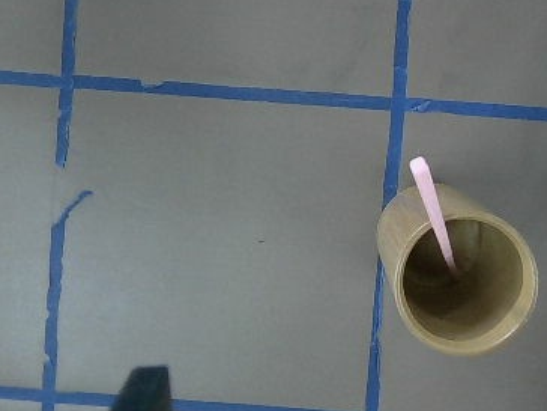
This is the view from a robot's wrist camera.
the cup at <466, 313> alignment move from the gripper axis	right by 0.074m and down by 0.091m
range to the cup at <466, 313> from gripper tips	0.296m
